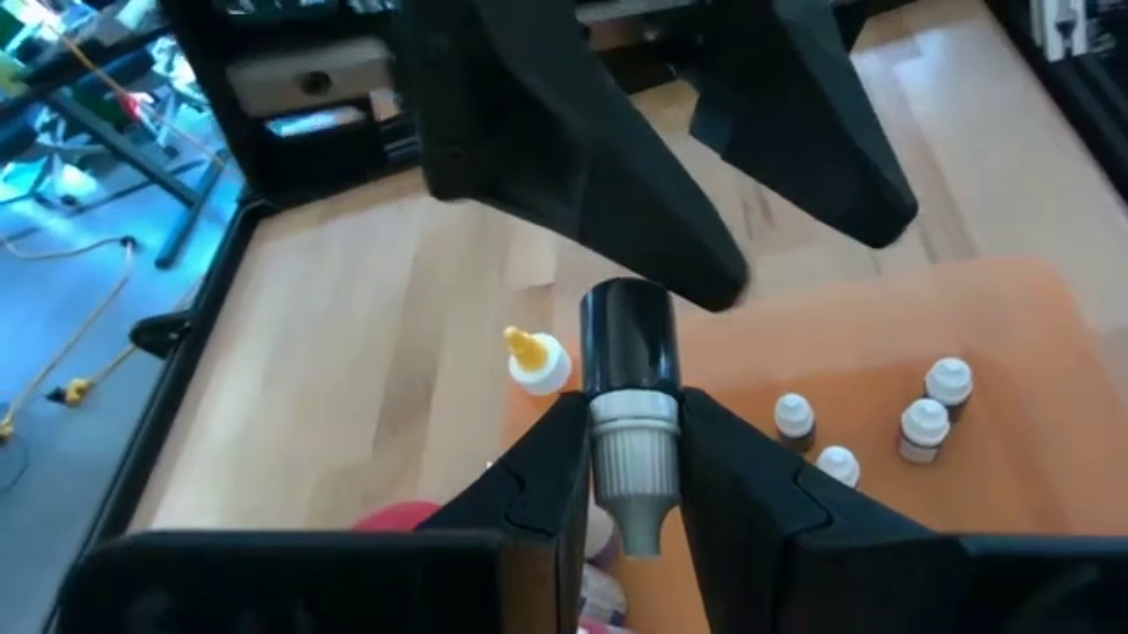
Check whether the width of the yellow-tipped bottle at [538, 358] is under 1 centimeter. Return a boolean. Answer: False
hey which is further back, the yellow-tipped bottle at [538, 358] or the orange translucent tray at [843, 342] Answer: The orange translucent tray.
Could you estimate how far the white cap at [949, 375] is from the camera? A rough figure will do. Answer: Approx. 25 centimeters.
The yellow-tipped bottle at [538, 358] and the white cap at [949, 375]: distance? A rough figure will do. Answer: Approx. 18 centimeters.
